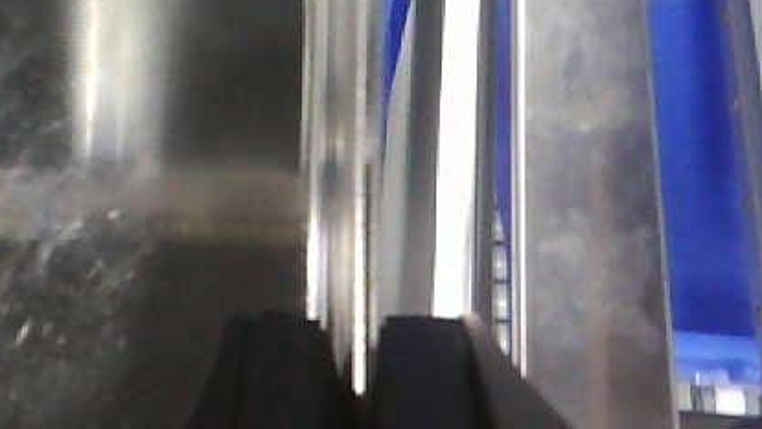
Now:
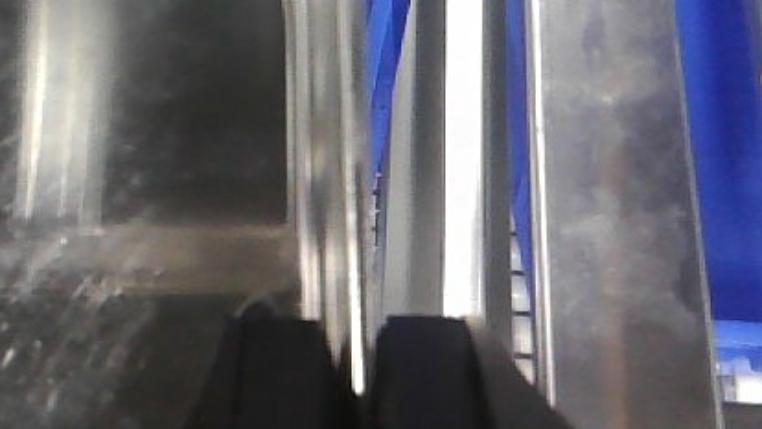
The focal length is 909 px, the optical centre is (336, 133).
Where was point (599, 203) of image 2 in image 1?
[573, 223]
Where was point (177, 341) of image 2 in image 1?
[175, 328]
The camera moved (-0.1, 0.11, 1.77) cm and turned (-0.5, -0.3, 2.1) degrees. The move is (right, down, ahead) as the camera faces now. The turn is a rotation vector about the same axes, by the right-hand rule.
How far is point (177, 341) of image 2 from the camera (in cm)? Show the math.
Same point in image 1: (175, 328)
Lens distortion: small
Without the rotation = (175, 328) rotated by (0.5, 0.3, -2.1) degrees = (187, 325)
Parallax in y = 325 - 341 = -16 px
Pixels from centre = 325 - 133 = 192 px
Depth = (focal length × move down - pixels from centre × move ahead) / parallax = (909 × 0.11 - 192 × 1.77) / (-16) = (99.99 - 339.84) / (-16) = -239.85 / (-16) = 15.0 cm
